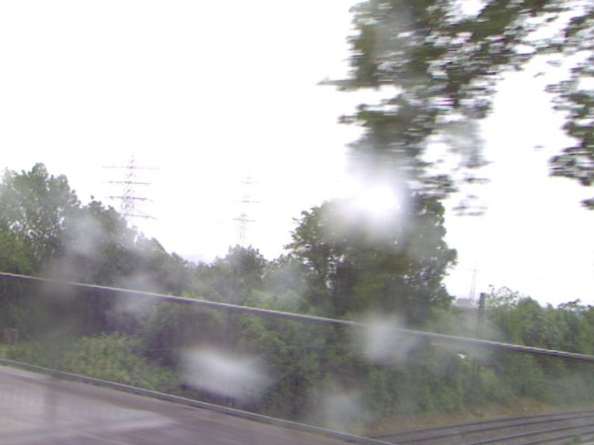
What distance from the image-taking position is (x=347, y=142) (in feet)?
40.5

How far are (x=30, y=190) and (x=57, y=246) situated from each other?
21.3ft

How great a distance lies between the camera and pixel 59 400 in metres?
8.50

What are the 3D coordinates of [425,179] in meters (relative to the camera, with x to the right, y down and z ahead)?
(1.79, -0.58, 11.86)

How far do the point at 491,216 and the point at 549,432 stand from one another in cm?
461

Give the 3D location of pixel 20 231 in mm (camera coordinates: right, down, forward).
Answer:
(-25897, 694, 69590)

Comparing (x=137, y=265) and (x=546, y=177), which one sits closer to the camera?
(x=546, y=177)

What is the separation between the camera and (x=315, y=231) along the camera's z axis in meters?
62.3

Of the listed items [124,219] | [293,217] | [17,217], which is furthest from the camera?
[124,219]

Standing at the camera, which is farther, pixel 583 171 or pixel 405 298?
pixel 405 298

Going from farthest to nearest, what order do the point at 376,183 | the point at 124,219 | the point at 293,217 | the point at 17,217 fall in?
1. the point at 124,219
2. the point at 293,217
3. the point at 17,217
4. the point at 376,183

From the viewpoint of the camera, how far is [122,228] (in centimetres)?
7076

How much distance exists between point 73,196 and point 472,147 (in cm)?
5969

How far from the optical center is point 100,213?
224ft

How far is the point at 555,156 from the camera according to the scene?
13.7 meters

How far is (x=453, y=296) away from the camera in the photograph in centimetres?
7162

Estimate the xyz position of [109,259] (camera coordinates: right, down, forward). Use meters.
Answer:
(-16.81, 3.08, 67.87)

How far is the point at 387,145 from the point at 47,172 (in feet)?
197

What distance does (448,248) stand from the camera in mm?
76227

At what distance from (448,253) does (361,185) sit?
206 feet

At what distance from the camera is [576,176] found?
44.1 feet

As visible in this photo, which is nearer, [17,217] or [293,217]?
[17,217]

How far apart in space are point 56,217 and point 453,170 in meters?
59.2
